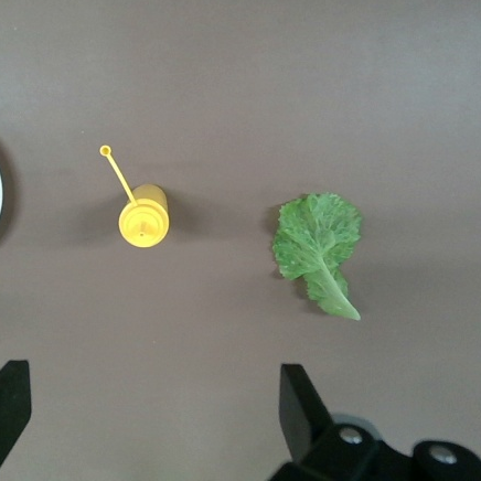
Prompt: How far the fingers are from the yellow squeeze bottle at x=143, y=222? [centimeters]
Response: 24.0 cm

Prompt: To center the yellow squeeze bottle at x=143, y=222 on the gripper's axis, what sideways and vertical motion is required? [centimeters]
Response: 2.7 cm left / 2.9 cm up

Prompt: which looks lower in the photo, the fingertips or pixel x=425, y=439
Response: pixel x=425, y=439

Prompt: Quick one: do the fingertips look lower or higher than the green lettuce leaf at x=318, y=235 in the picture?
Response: lower

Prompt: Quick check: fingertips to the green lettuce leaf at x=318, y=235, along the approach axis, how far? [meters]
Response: 0.375 m

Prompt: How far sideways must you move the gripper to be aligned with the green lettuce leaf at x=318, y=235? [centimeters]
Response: 18.0 cm right

